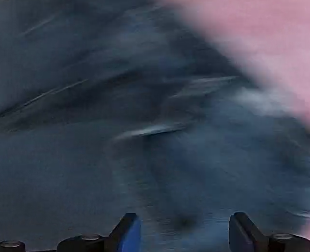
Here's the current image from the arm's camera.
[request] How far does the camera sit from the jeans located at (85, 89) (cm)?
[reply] 26.2 centimeters
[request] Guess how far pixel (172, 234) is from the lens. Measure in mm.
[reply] 197 millimeters
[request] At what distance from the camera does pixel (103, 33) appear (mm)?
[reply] 291 millimeters
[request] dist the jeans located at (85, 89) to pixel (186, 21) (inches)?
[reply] 4.1 inches
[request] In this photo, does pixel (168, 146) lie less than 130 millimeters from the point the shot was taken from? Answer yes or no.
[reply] no
